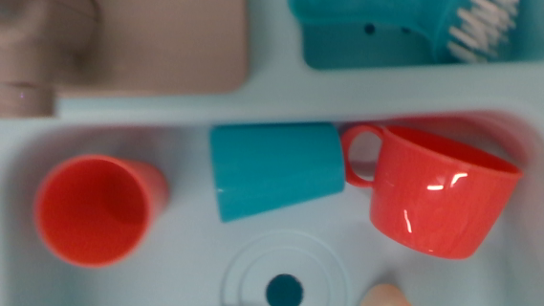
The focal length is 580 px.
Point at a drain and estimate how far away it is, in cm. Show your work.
Location: (284, 293)
Edge pixels: (266, 293), (302, 293)
Size in pixels = 302 - 266 = 36 px
True size ≈ 1.7 cm
Distance = focal length × true size / size in pixels = 580 × 1.7 / 36 = 27.4 cm
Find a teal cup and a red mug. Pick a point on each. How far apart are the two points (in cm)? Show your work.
Teal cup: at (275, 169), depth ≈ 23.6 cm
Red mug: at (435, 192), depth ≈ 22.5 cm
Gap in the image plane ≈ 6.3 cm
Depth gap = 23.6 - 22.5 = 1.1 cm
Distance = √(gap in the image plane² + depth gap²) = √(6.3² + 1.1²) = 6.4 cm
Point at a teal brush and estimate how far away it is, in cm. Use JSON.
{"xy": [402, 4], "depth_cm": 21.6}
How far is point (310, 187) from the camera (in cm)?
24.2
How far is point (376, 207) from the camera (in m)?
0.243
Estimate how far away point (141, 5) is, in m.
0.186
